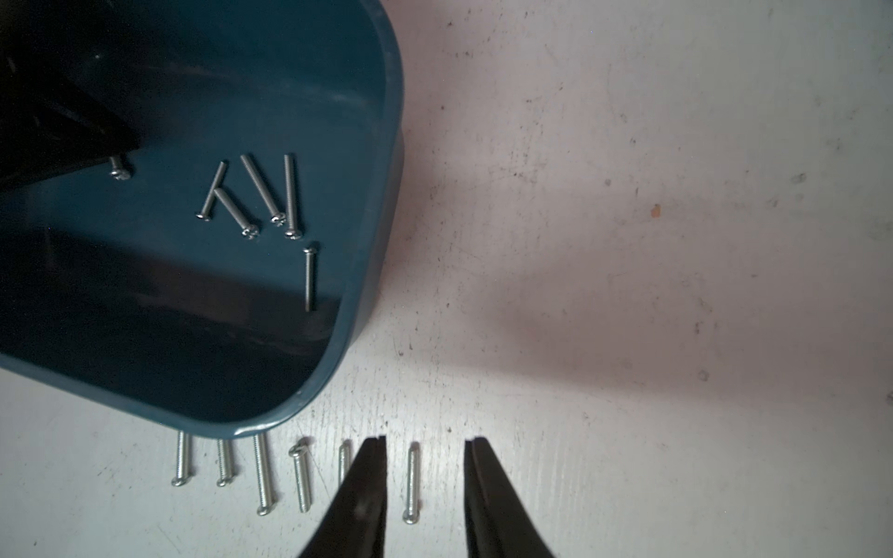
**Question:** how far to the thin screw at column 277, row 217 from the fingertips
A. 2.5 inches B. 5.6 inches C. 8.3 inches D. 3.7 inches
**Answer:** B

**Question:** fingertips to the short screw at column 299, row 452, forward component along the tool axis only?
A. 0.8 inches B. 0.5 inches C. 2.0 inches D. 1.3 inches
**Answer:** C

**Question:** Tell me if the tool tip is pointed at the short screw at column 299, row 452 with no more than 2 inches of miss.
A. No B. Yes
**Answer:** A

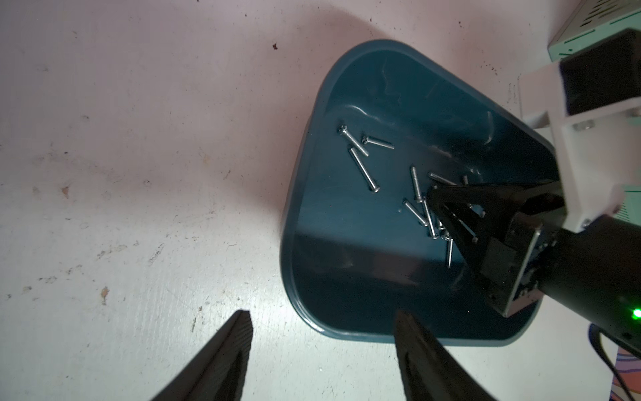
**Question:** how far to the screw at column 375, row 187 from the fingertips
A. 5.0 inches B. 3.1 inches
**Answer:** A

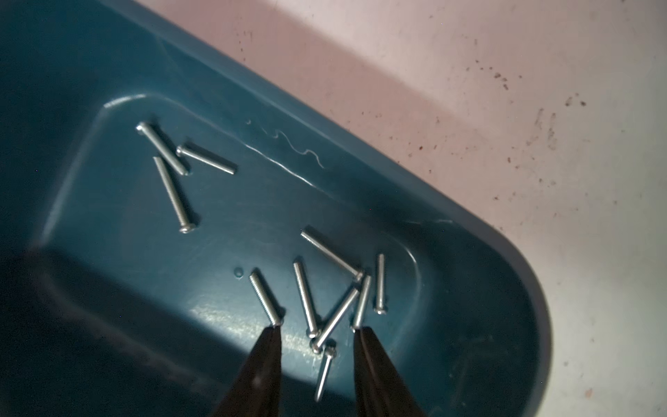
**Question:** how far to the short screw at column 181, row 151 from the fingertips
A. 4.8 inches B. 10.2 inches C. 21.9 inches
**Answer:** A

